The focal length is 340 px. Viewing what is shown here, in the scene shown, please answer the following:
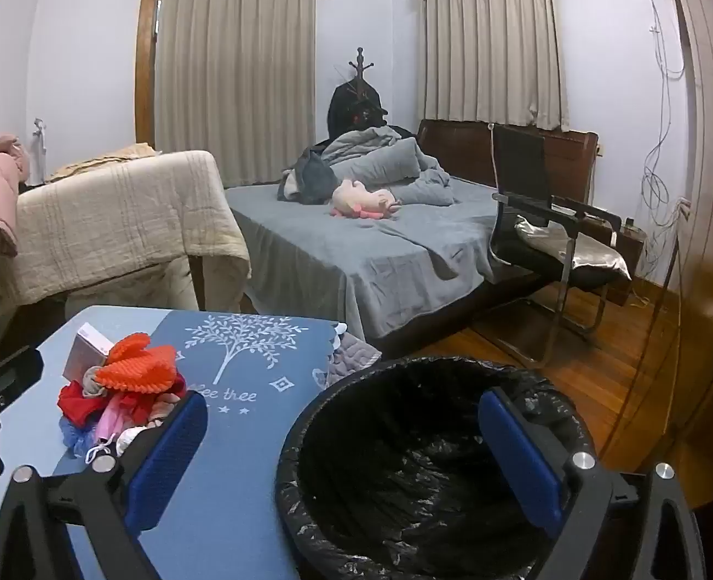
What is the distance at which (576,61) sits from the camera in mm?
1676

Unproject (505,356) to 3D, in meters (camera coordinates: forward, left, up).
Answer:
(1.294, -0.623, -0.275)

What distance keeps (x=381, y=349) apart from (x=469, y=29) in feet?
9.476

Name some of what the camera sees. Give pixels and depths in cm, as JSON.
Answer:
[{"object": "black-lined bin", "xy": [425, 469], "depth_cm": 43.7}]

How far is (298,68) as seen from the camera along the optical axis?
8.440 feet

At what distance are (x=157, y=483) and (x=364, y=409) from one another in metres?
0.364

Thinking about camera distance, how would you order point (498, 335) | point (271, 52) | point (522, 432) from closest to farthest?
point (522, 432) < point (498, 335) < point (271, 52)

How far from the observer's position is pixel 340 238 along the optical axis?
111.6 centimetres

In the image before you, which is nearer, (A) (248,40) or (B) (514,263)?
(B) (514,263)

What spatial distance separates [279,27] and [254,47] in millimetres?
325

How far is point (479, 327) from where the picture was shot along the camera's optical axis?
1.494 meters

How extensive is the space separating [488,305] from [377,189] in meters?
0.829

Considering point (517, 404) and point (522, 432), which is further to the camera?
point (517, 404)

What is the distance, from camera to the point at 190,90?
2106 millimetres

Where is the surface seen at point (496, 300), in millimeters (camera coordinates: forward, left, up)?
(1588, -705, -52)

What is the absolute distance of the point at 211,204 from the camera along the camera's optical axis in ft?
2.527

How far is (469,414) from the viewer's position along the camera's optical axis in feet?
1.430

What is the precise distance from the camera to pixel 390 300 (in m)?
1.106
